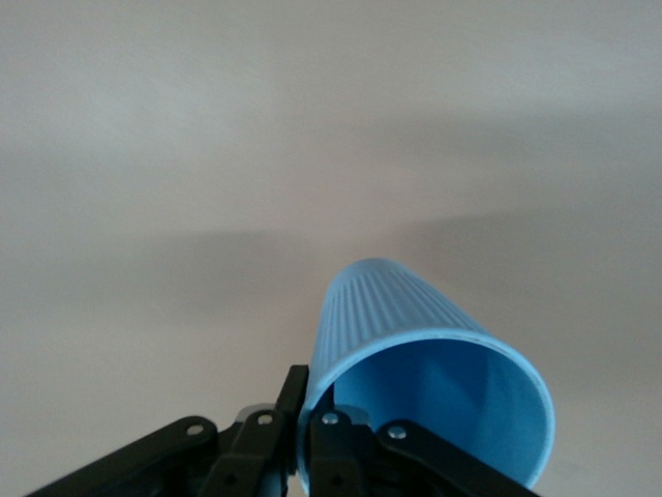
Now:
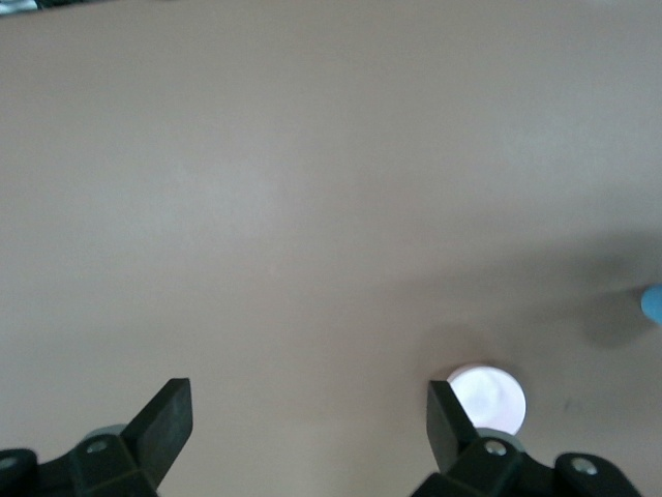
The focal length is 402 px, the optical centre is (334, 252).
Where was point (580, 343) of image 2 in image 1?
[616, 397]
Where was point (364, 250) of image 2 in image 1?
[298, 239]
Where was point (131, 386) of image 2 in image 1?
out of view
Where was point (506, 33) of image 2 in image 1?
out of view
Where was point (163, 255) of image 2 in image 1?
out of view
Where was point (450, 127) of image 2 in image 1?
[478, 21]
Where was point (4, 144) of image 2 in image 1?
out of view
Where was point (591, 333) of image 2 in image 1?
[634, 386]
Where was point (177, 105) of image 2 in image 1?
out of view
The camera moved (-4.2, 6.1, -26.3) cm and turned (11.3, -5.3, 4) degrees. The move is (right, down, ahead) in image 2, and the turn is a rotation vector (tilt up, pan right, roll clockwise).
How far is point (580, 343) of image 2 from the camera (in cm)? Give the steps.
Same point in image 1: (616, 397)
Lens distortion: small
Corrected for the turn = (616, 397) rotated by (-11.3, 5.3, -4) degrees = (723, 485)
Disparity in x = 723 − 580 = 143 px
Pixels from centre = 723 − 334 = 389 px
Depth = (focal length × move right − pixels from centre × move ahead) ÷ disparity = (402 × (-4.2) − 389 × (-26.3)) ÷ 143 = (-1688.4 − (-10230.7)) ÷ 143 = 8542.3 ÷ 143 = 59.7 cm
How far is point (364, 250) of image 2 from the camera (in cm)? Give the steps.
Same point in image 1: (298, 239)
Lens distortion: small
Corrected for the turn = (298, 239) rotated by (-11.3, 5.3, -4) degrees = (337, 320)
Disparity in y = 320 − 250 = 70 px
Pixels from centre = 320 − 252 = 68 px
Depth = (focal length × move down − pixels from centre × move ahead) ÷ disparity = (402 × 6.1 − 68 × (-26.3)) ÷ 70 = (2452.2 − (-1788.4)) ÷ 70 = 4240.6 ÷ 70 = 60.6 cm
